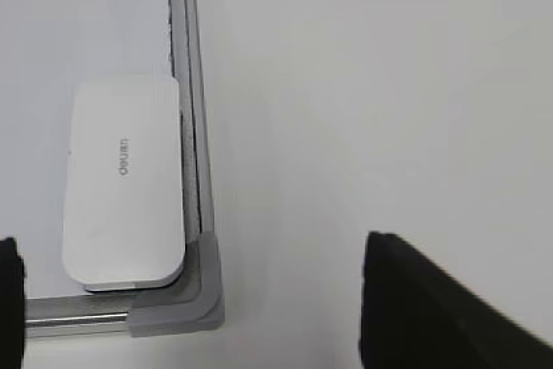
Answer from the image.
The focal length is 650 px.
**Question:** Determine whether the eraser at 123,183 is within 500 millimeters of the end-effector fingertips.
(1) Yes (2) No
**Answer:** 1

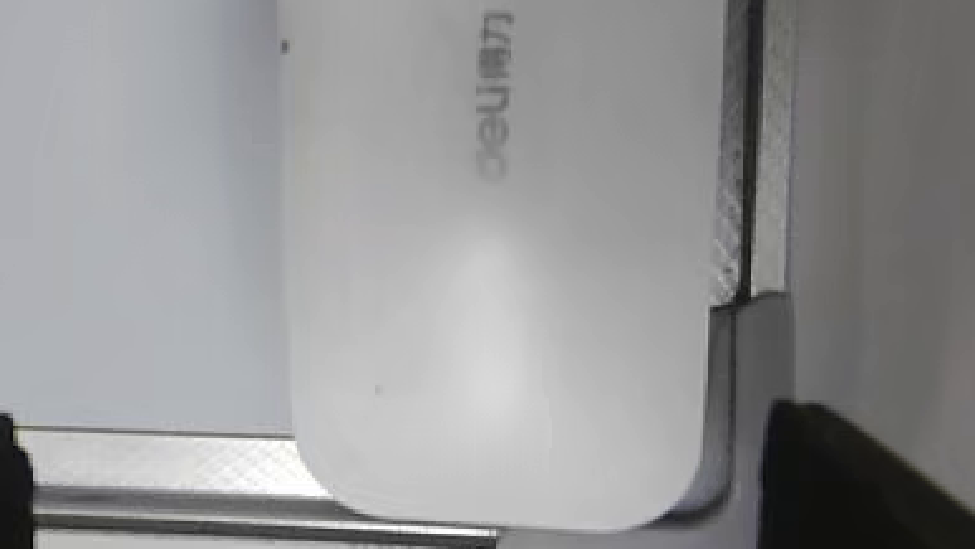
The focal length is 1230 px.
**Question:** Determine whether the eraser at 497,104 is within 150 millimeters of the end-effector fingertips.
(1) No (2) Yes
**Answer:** 2

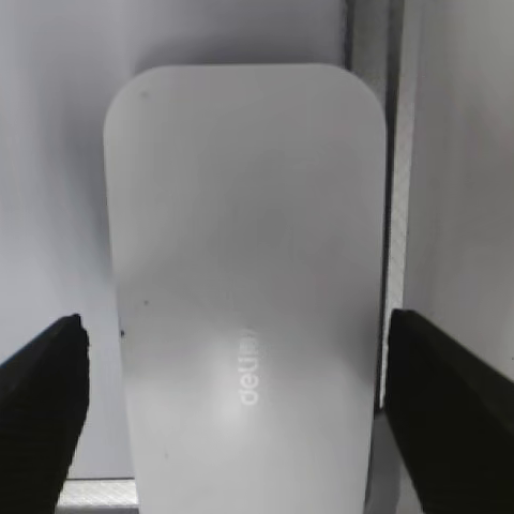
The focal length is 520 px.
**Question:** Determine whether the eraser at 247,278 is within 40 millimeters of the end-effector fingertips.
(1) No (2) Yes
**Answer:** 2

